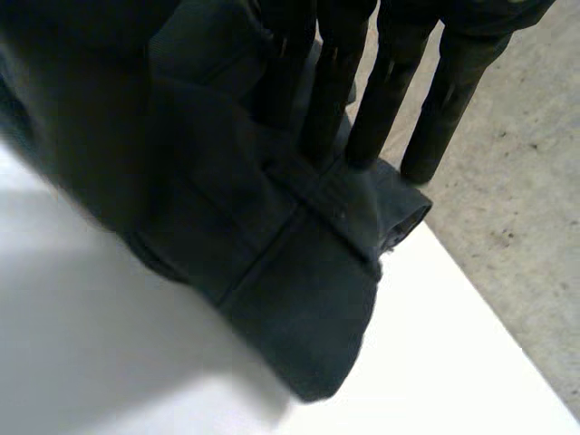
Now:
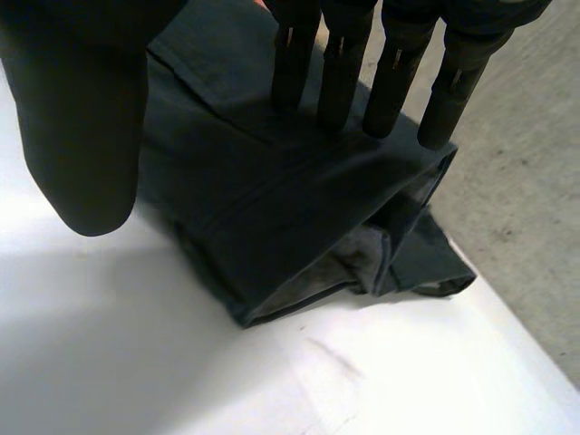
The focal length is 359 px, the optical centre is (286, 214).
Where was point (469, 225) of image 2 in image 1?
[462, 224]
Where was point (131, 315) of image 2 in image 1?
out of view
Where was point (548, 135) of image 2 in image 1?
[567, 112]
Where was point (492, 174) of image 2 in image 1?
[493, 161]
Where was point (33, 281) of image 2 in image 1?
out of view
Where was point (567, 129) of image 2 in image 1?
out of view
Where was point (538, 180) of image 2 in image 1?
[551, 170]
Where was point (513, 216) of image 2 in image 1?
[517, 214]
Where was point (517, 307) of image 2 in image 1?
[518, 330]
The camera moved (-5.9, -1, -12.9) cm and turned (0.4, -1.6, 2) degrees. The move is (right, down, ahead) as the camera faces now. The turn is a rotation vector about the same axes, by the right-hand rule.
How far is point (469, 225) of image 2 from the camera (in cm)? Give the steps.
Same point in image 1: (462, 224)
Lens distortion: small
Corrected for the turn = (462, 224) rotated by (-0.4, 1.6, -2) degrees = (475, 220)
Parallax in x = 475 - 469 = 6 px, too small to triangulate
Estimated depth ≈ 62.0 cm
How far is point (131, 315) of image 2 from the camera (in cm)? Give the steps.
Same point in image 1: out of view, so can't triangulate
Estimated depth ≈ 18.0 cm
